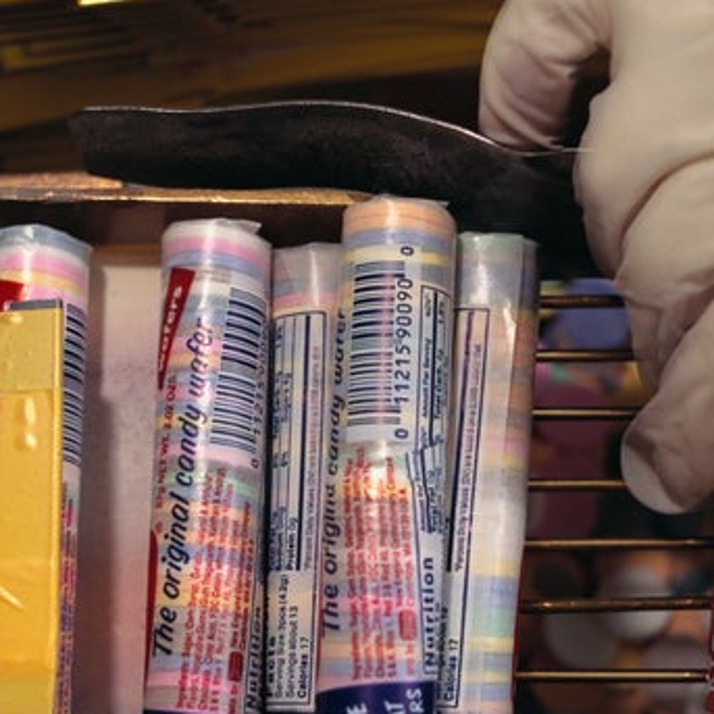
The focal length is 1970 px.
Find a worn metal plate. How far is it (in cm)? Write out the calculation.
Position in the image: (344, 159)
Edge pixels: (69, 121), (573, 196)
Apparent span = √((573 − 69)² + (196 − 121)²) = 510 px
Actual span ≈ 12.1 cm
Distance = focal length × actual span / apparent span = 1970 × 12.1 / 510 = 46.7 cm
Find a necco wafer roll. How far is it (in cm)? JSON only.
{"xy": [388, 508], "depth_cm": 44.3}
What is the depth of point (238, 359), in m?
0.46
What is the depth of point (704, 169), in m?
0.43
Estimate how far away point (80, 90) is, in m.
0.56
